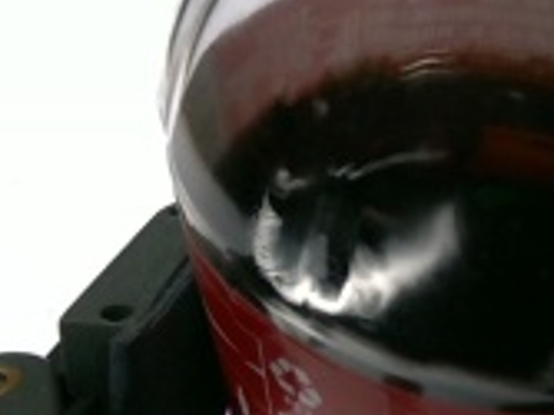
the cola bottle at (545,217) observed depth (millimeters) = 57
spatial distance the spot at (104,350) to the cola bottle at (545,217) (millimeters) = 48
distance from camera to the spot at (150,78) (millimeters) = 314
more distant: the spot at (84,164) or the spot at (439,373) = spot at (84,164)
sensor-to-spot at (104,350) distance (millimeters) = 80
the spot at (31,220) distance from lens (millimeters) = 266
